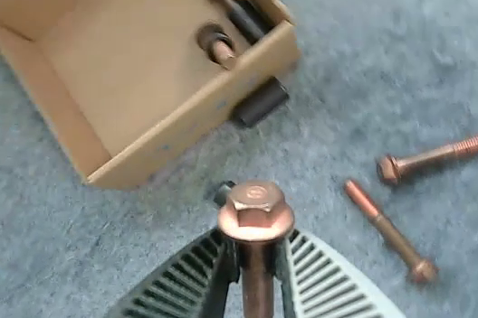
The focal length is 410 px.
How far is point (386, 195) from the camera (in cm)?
25.8
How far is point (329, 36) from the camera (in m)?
0.28
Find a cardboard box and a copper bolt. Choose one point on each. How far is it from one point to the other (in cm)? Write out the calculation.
Cardboard box: at (92, 30), depth ~ 30.7 cm
Copper bolt: at (422, 269), depth ~ 24.0 cm
Difference across the image ~ 27.4 cm
Depth difference = 30.7 - 24.0 = 6.7 cm
Total distance = sqrt(difference across the image**2 + depth difference**2) = sqrt(27.4**2 + 6.7**2) = 28.2 cm
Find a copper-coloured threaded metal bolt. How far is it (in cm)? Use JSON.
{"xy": [255, 216], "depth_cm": 11.4}
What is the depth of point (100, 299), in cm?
28.2
